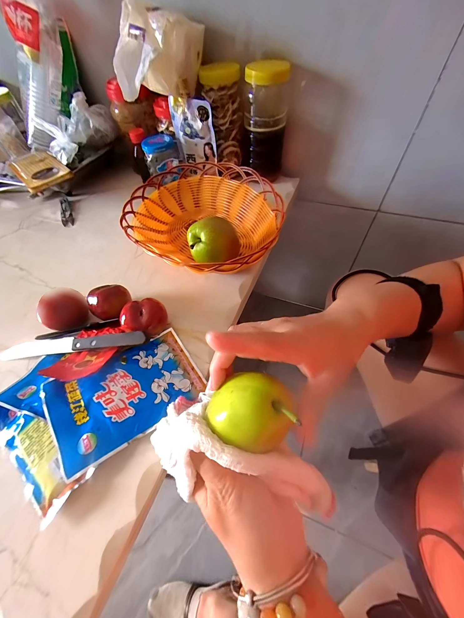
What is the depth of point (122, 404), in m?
0.244
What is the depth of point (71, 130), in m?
0.438
